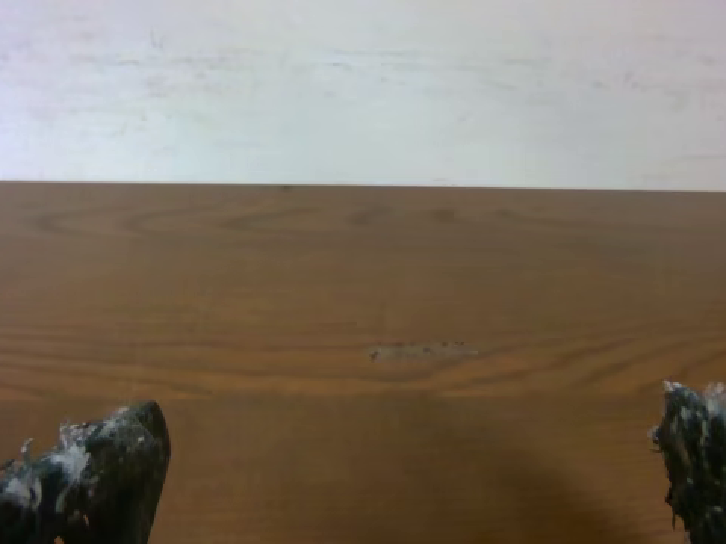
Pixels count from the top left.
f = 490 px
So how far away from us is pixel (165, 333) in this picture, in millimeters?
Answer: About 378 mm
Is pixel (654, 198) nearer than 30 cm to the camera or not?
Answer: No
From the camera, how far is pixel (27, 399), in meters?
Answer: About 0.326 m
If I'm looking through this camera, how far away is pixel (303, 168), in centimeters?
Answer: About 60.1 cm
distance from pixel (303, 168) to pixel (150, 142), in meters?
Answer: About 0.178 m
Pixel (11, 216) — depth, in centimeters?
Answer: About 53.9 cm
